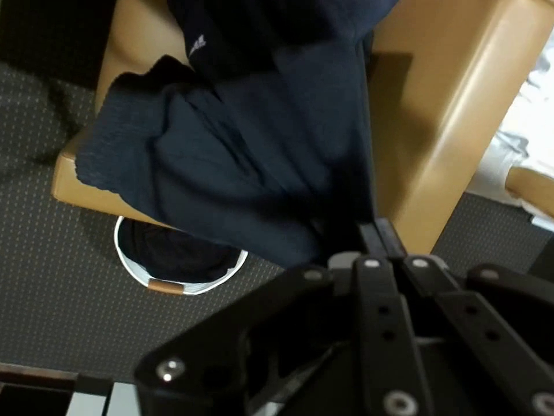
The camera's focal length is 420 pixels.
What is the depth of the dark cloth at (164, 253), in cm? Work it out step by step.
Real size ~ 35.6 cm
Opposite edges: (118, 242), (228, 269)
Size in the image = sqrt((228 - 118)**2 + (269 - 242)**2) = 113 px
Depth = focal length * real size / size in the image = 420 * 35.6 / 113 = 132.3 cm
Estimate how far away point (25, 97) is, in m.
1.35
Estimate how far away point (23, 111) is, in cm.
136.3
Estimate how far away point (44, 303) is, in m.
1.63
